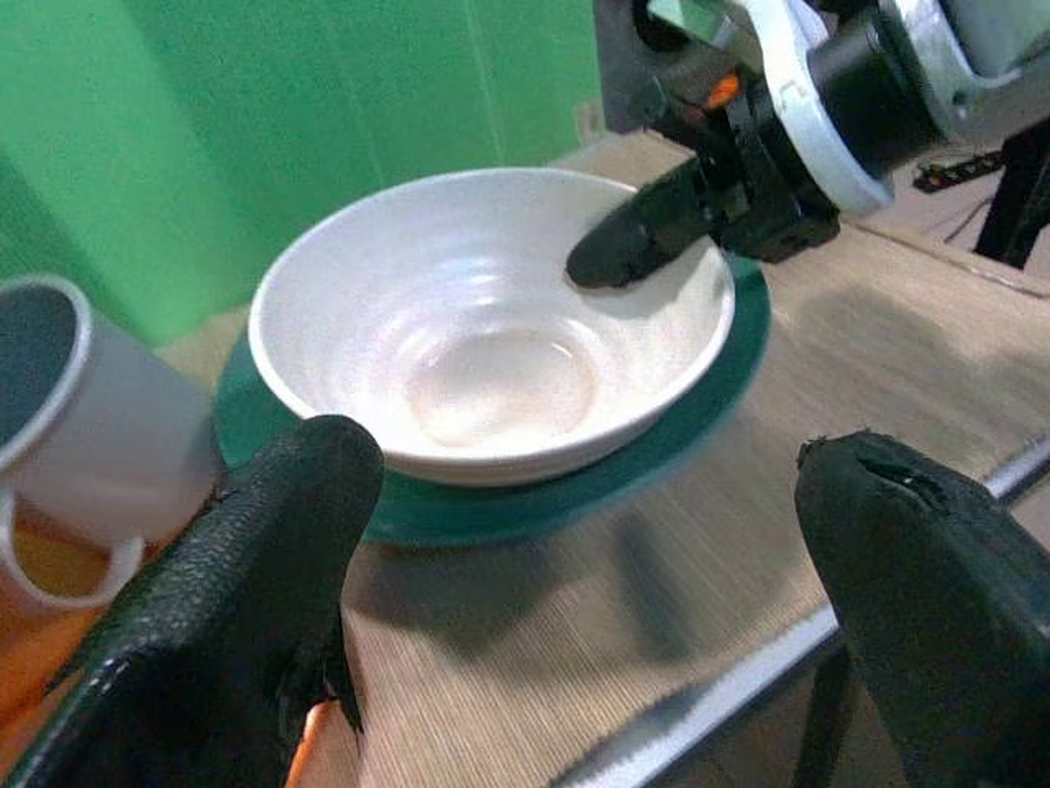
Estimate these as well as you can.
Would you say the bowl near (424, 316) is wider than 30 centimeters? no
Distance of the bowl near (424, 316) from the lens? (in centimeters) 29 centimeters
